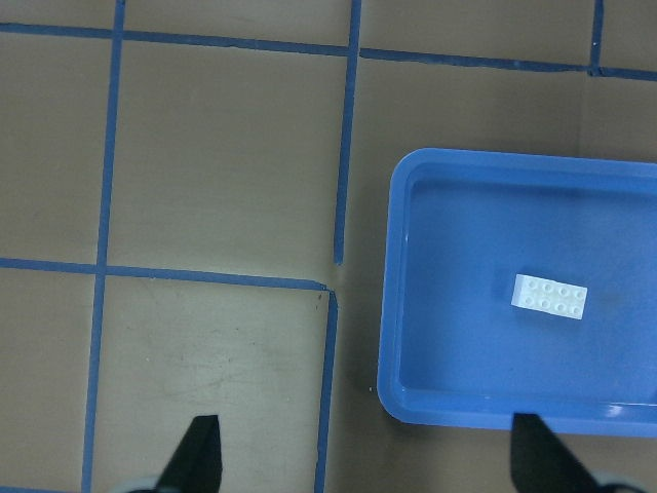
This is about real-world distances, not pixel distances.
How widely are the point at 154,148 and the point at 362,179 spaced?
0.711 feet

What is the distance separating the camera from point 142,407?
49.4cm

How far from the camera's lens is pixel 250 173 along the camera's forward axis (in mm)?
490

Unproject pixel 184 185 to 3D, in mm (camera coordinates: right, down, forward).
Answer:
(-151, -65, 491)

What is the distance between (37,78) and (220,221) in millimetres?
240

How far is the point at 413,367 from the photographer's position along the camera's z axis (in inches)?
19.30

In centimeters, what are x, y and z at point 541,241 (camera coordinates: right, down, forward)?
(21.5, -0.7, 48.8)

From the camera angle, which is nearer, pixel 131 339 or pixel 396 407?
pixel 396 407

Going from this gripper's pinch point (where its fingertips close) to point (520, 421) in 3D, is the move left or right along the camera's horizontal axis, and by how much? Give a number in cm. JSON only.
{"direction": "right", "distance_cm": 4.3}

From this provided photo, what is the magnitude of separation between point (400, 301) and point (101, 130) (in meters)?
0.354

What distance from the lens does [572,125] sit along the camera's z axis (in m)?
0.488

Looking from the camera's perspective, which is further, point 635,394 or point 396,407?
point 635,394

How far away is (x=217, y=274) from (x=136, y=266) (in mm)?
84

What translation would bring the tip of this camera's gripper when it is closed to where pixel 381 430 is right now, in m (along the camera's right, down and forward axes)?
(0.040, 0.131, 0.333)

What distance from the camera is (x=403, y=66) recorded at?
48.8 centimetres

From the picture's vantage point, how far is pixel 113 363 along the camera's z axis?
0.494 m

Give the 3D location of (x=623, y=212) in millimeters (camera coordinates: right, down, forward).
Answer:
(300, -37, 487)

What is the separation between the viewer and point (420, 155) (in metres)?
0.456

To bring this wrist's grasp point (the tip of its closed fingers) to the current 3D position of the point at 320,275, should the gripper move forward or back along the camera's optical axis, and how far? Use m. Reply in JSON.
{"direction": "forward", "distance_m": 0.331}

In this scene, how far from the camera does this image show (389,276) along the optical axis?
0.459 m

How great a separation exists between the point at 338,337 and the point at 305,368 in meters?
0.047

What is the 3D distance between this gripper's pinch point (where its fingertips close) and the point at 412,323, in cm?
33.7

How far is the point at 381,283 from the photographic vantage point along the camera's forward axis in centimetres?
49.1

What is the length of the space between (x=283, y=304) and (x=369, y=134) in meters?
0.196
